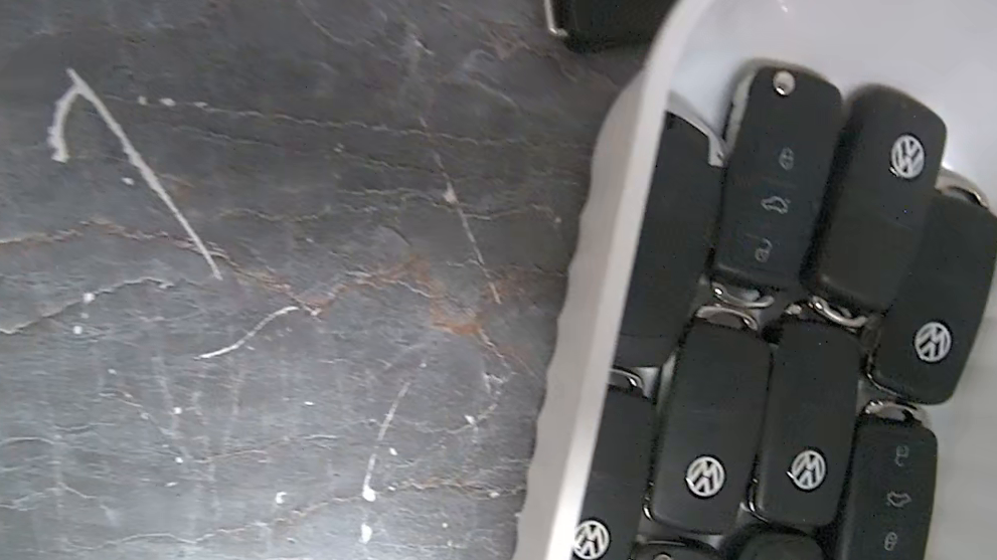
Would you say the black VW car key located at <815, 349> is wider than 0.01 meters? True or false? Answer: true
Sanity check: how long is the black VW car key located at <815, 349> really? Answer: Best guess, 0.063 meters.
